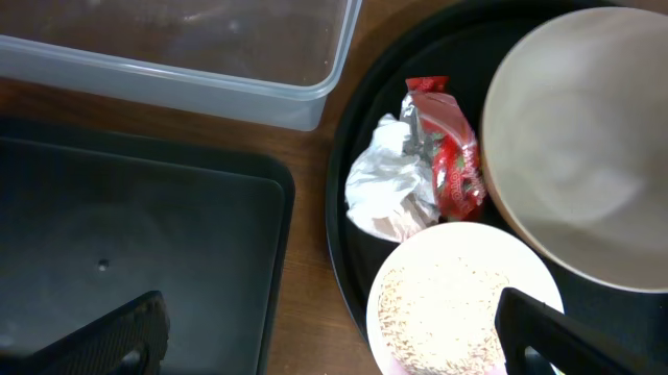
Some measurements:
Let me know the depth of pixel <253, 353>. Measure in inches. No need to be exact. 10 inches
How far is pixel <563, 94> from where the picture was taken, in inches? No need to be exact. 12 inches
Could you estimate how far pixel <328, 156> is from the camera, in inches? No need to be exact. 11 inches
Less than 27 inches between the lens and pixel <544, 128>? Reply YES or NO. YES
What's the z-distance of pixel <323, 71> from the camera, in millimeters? 284 millimeters
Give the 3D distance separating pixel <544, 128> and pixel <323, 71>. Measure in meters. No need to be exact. 0.19 meters
